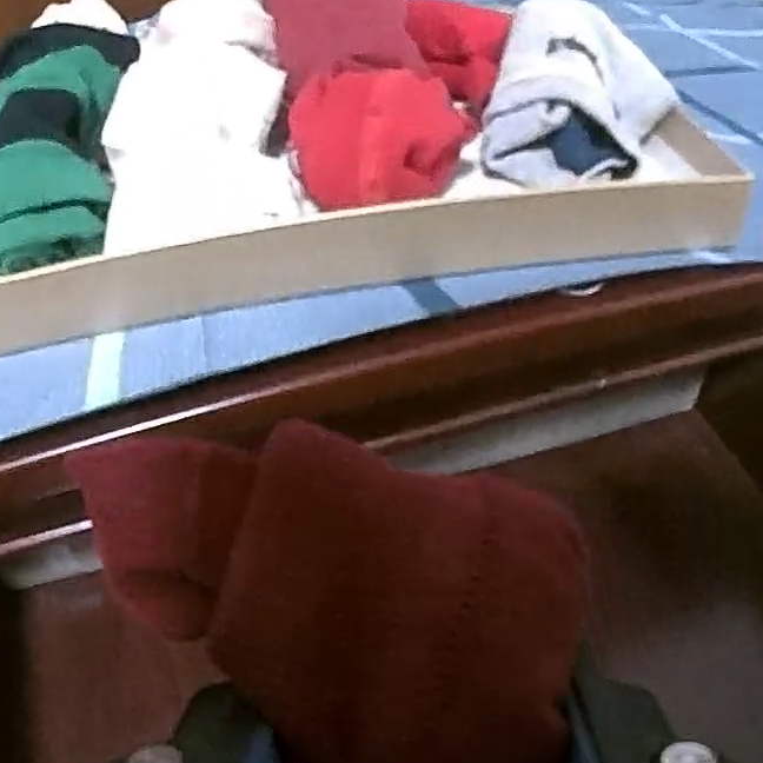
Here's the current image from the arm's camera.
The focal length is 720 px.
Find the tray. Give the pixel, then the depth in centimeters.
(x=326, y=260), 22.5 cm
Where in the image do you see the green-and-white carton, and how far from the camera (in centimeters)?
I can't find the green-and-white carton in this picture.
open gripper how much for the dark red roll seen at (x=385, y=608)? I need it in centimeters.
4.2 cm.
